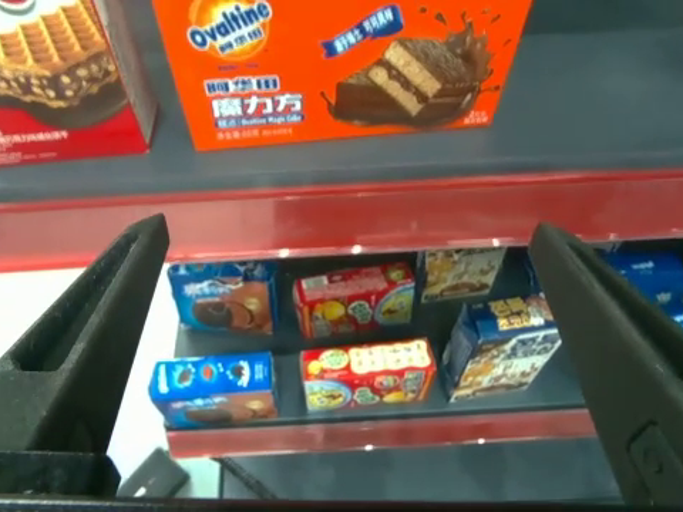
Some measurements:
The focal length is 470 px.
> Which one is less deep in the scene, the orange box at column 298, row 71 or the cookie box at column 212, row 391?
That's the orange box.
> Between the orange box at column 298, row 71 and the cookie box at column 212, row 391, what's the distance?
42.4 cm
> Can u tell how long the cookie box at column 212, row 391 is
14.2 cm, roughly.
